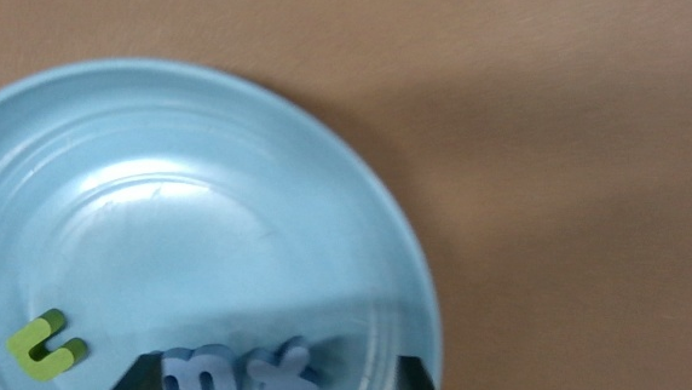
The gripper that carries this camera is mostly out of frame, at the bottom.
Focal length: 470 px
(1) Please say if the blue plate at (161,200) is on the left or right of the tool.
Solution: left
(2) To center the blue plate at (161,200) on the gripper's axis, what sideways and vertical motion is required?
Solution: 45 mm left and 65 mm up
